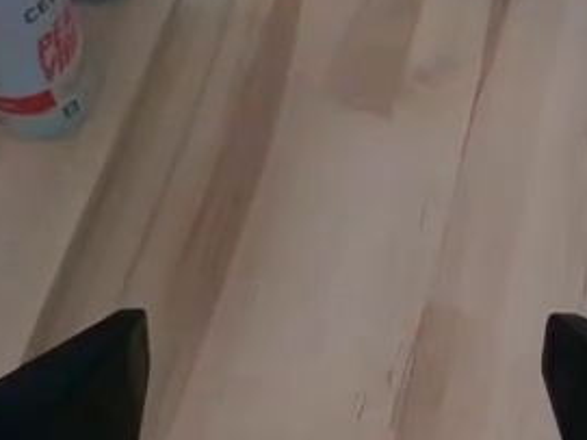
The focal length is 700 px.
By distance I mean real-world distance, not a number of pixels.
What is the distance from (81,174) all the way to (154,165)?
0.193 ft

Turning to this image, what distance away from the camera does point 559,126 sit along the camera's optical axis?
43.4cm

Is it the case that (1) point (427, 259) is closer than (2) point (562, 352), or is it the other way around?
(2) point (562, 352)

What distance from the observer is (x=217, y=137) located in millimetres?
419

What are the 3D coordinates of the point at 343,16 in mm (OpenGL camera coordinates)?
(32, 131, -452)

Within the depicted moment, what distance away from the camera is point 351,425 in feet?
1.21

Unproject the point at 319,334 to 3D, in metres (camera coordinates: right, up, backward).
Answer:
(0.014, -0.063, -0.383)

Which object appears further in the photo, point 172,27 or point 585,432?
point 172,27

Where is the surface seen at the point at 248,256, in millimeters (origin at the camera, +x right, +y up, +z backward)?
(-25, -21, -396)

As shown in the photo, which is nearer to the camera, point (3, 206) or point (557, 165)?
point (3, 206)

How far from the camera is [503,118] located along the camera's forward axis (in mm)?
434

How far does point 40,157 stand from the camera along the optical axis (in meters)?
0.36

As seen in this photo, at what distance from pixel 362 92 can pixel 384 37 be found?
43 mm

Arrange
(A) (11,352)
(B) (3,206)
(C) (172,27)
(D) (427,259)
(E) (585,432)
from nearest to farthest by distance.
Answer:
(E) (585,432) → (A) (11,352) → (B) (3,206) → (D) (427,259) → (C) (172,27)

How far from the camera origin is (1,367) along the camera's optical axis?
0.33 metres

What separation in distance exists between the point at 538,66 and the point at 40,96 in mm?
303

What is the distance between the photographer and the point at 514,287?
399mm

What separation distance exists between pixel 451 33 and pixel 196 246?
21.4 cm

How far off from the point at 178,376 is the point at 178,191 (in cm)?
10.5

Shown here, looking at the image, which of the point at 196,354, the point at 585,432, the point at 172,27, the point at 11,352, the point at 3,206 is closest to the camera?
the point at 585,432

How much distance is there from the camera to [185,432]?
14.28 inches

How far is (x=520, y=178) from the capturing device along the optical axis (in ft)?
1.38

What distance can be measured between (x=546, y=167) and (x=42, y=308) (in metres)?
0.30
